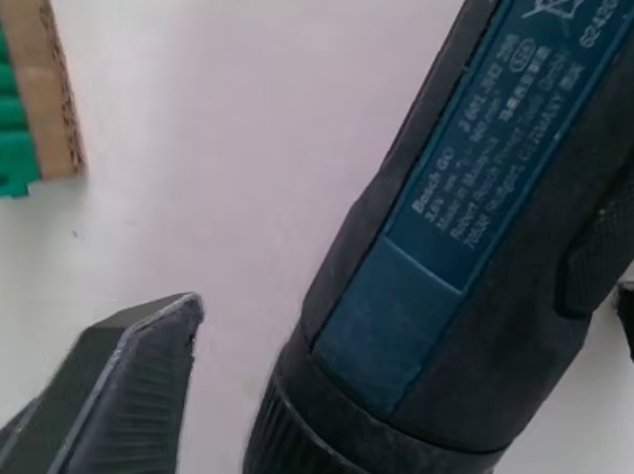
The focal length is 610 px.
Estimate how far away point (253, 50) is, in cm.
10.3
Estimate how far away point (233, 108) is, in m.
0.11
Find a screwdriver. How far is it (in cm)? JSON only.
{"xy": [619, 30], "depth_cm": 6.3}
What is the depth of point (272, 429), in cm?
9.1
